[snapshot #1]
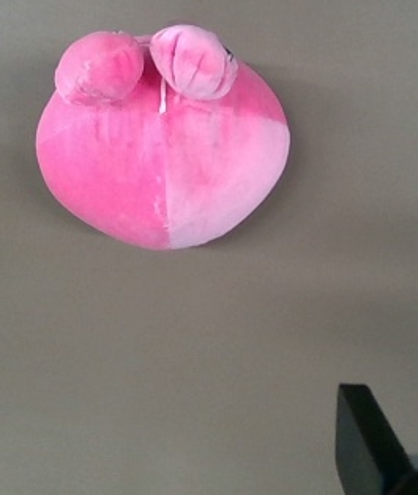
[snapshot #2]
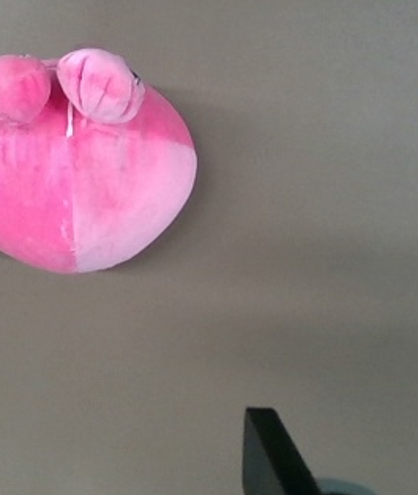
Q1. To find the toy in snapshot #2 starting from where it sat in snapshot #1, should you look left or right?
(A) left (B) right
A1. (A) left

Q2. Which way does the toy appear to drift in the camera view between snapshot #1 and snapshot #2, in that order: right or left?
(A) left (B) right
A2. (A) left

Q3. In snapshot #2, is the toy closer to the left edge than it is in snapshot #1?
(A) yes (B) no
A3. (A) yes

